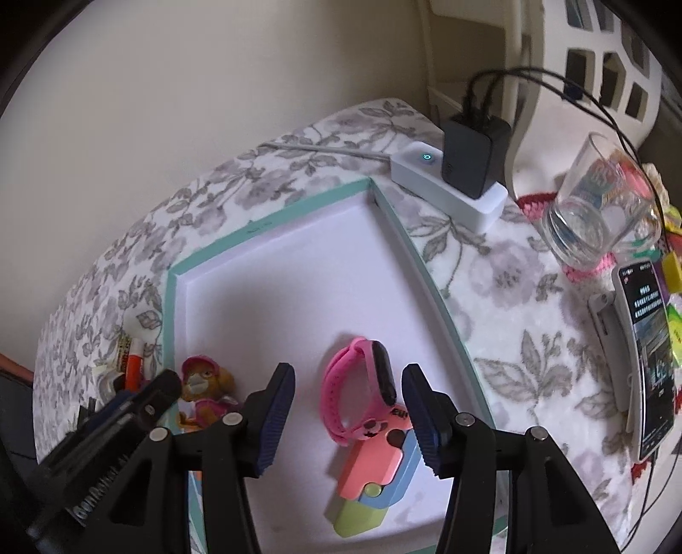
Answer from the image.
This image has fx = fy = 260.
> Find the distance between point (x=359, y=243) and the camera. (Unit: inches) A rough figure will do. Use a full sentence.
The estimated depth of point (x=359, y=243) from the camera is 9 in.
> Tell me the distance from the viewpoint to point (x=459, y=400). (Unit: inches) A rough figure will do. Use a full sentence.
The distance from the camera to point (x=459, y=400) is 6 in.
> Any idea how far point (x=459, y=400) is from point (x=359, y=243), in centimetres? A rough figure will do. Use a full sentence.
The actual distance between point (x=459, y=400) and point (x=359, y=243) is close to 15 cm.
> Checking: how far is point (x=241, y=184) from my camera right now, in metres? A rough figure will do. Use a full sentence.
Relative to the camera, point (x=241, y=184) sits at a depth of 0.31 m.
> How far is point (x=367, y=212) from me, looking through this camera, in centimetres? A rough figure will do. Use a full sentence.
The estimated depth of point (x=367, y=212) from the camera is 24 cm.
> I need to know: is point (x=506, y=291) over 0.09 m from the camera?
Yep.
